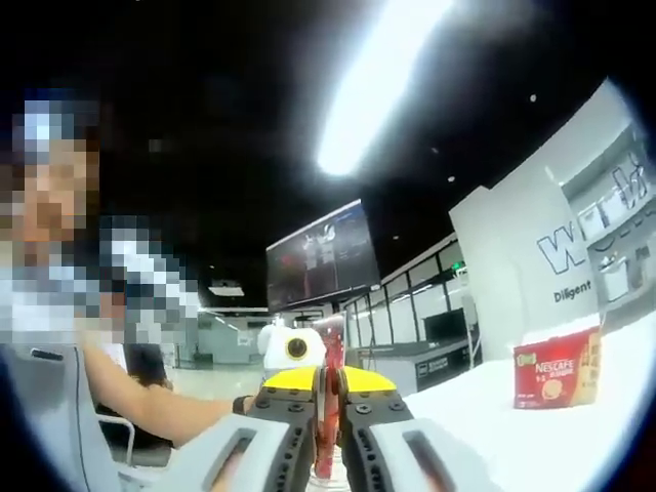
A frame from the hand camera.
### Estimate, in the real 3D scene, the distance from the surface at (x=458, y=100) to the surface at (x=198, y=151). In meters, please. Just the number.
2.55

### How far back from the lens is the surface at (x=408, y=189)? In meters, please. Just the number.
2.45

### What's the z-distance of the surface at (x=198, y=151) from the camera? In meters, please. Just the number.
1.66

